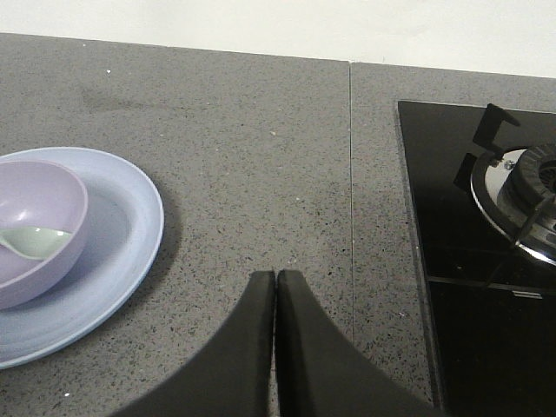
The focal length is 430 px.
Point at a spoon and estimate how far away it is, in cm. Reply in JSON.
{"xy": [31, 242], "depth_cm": 34.9}
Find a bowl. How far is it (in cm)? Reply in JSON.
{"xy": [43, 195], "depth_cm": 38.7}
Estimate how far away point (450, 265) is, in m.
0.376
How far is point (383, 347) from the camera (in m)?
0.324
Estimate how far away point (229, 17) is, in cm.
62.6
